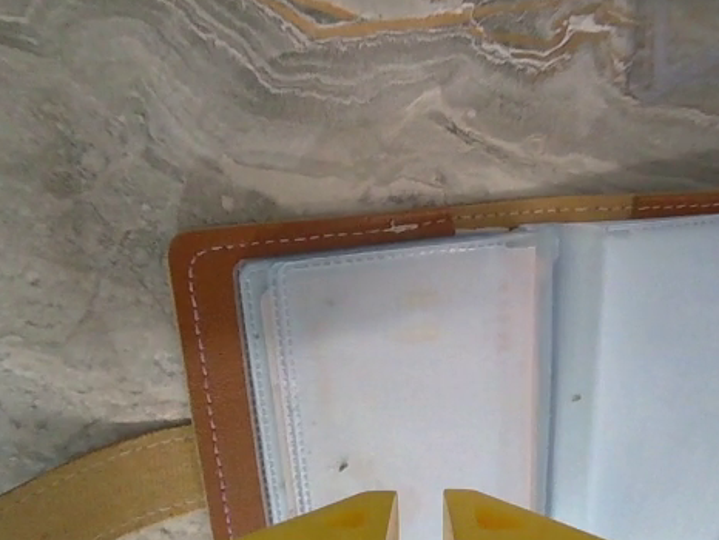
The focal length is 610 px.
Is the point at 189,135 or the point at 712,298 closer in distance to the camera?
the point at 189,135

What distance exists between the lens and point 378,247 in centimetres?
12.3

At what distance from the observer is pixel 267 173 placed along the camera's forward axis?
12.1cm

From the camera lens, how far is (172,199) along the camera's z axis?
118 mm

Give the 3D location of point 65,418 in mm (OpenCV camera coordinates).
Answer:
(-59, 30, 124)

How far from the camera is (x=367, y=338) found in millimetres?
125

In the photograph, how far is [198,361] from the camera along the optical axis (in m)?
0.123

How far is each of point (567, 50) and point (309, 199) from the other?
6.4 cm

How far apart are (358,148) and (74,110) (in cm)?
5.1

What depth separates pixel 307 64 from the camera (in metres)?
0.118

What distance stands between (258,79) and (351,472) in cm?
8.3

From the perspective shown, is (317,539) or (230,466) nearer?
(317,539)

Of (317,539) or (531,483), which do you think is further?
(531,483)

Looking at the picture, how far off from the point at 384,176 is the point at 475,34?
0.034 meters

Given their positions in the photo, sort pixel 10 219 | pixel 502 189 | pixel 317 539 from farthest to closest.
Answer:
1. pixel 502 189
2. pixel 10 219
3. pixel 317 539

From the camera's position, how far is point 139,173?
0.116 m

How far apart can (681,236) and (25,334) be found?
0.137 meters

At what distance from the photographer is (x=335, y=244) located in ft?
0.406

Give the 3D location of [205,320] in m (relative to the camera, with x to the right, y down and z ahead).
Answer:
(-0.030, 0.010, 0.121)

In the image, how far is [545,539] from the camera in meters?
0.069

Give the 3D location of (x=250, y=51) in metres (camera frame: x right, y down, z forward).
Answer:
(-0.020, -0.040, 0.115)

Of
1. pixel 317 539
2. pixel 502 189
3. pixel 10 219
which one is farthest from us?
pixel 502 189
